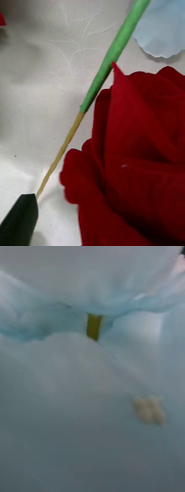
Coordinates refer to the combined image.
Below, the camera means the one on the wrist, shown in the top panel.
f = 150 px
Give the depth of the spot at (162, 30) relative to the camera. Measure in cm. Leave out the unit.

8

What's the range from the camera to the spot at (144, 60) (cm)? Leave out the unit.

9

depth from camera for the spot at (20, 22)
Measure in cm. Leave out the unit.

9

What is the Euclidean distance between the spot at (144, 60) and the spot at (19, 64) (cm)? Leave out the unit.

8

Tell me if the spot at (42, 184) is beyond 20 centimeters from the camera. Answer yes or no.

No

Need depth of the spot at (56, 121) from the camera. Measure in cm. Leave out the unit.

11

